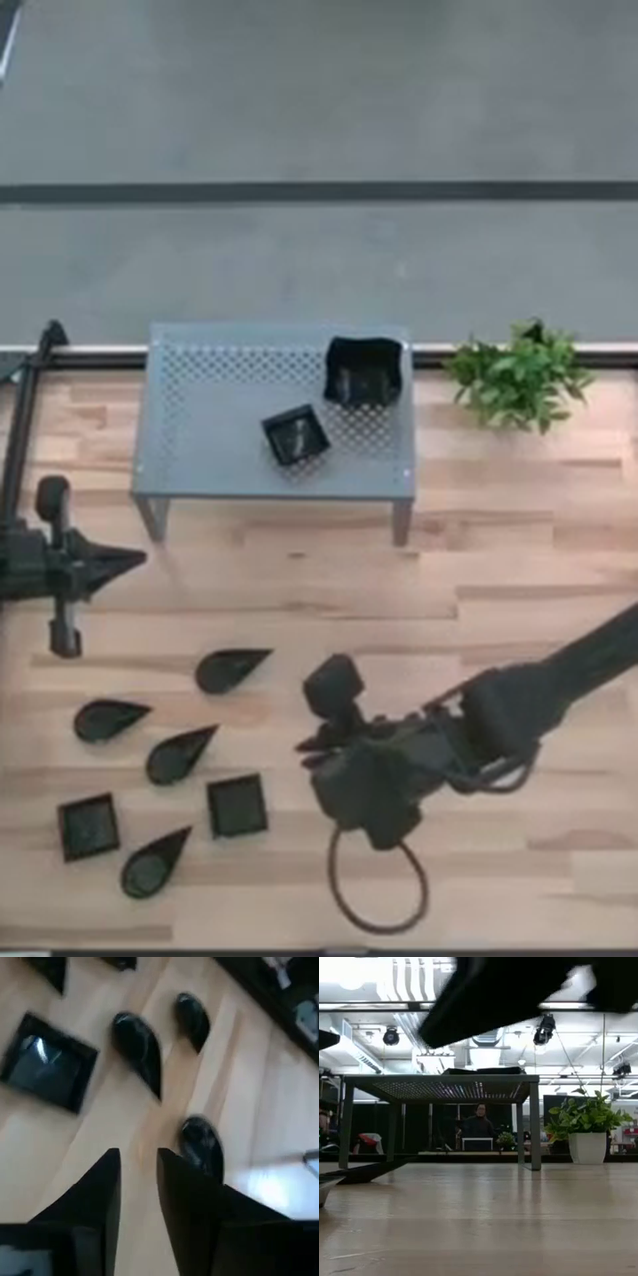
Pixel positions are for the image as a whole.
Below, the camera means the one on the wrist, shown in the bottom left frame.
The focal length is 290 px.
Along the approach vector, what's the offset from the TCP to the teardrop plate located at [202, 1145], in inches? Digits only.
5.7
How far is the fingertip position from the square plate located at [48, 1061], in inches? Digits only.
5.2
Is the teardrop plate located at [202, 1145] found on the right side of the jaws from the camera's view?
yep
